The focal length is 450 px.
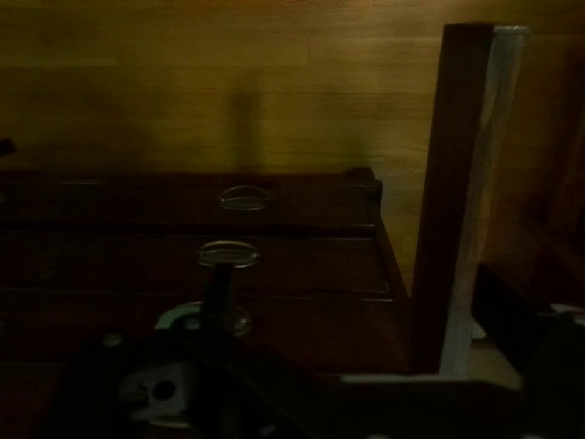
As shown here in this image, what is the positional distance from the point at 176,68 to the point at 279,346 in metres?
0.722

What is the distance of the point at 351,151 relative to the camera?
1.051 m

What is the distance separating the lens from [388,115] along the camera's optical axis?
101.4cm

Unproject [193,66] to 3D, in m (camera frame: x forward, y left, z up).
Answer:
(0.982, 0.219, 0.338)

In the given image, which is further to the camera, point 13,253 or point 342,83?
point 342,83

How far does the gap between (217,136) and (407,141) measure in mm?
441

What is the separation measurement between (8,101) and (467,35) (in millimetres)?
1096

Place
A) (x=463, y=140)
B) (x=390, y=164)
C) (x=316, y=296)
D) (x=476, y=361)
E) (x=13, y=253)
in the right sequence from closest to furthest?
1. (x=463, y=140)
2. (x=316, y=296)
3. (x=13, y=253)
4. (x=390, y=164)
5. (x=476, y=361)

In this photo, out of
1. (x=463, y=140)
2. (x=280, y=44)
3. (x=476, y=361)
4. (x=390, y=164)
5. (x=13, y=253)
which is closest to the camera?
(x=463, y=140)

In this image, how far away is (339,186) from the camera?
0.907 metres

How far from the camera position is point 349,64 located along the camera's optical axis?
0.971 meters

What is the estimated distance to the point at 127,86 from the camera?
3.300 feet

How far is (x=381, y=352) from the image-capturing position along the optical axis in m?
0.492

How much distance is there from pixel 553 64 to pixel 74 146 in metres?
1.087

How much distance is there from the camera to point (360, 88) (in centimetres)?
99.1

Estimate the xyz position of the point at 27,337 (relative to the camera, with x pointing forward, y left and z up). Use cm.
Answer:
(50.5, 30.7, -13.7)

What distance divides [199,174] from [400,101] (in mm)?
496

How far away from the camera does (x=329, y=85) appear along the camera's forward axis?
0.991 m

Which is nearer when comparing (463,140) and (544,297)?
(463,140)

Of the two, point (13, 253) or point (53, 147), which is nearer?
point (13, 253)

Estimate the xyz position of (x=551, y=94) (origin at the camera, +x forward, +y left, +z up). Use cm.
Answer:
(97.9, -55.0, 26.7)

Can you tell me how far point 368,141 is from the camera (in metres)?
1.040

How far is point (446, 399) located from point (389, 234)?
1069mm
